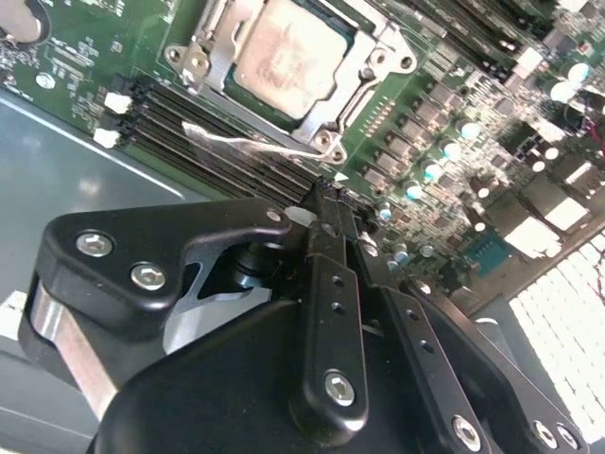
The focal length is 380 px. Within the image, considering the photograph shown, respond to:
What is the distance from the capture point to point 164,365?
0.060 m

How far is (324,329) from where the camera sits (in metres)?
0.074

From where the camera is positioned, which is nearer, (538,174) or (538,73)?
(538,73)

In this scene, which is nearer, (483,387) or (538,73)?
(483,387)

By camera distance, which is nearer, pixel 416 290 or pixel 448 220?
pixel 416 290

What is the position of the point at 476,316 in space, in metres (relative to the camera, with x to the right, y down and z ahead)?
(0.102, 0.053, 0.215)

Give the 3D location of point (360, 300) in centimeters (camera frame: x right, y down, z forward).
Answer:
(1.7, 2.1, 10.6)

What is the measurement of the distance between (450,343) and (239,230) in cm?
6.4

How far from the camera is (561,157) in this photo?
19.3 cm

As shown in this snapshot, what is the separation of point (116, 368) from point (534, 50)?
0.597 feet

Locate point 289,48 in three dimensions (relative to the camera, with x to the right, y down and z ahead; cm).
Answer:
(-0.5, -7.8, 16.6)

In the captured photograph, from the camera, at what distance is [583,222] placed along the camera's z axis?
0.183 m

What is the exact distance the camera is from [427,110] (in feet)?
0.587

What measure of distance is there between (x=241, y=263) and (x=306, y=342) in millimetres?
43

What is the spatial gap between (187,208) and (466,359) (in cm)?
8.1

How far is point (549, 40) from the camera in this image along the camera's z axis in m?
0.149

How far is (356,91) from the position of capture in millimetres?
178

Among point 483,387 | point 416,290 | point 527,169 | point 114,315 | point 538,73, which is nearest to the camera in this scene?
point 114,315

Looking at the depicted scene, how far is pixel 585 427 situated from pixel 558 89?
0.143m

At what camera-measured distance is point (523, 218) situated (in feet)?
0.610

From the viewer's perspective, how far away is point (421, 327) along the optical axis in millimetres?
89

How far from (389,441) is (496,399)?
38mm

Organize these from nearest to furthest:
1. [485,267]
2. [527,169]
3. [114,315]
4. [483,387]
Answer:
1. [114,315]
2. [483,387]
3. [527,169]
4. [485,267]
